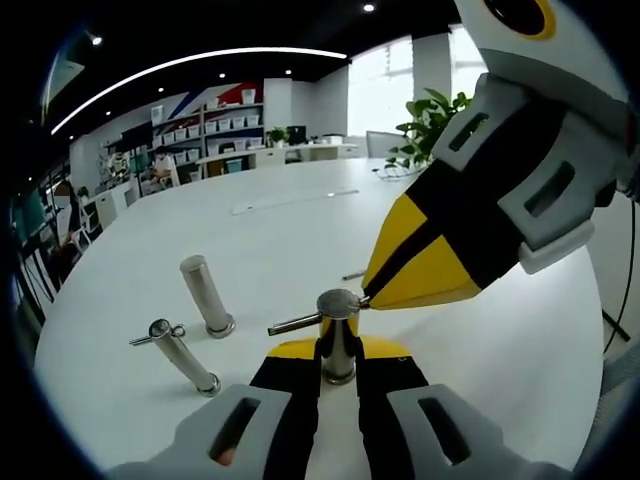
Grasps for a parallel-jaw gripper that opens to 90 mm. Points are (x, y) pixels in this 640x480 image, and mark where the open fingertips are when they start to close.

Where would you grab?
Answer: [[179, 306], [229, 281]]

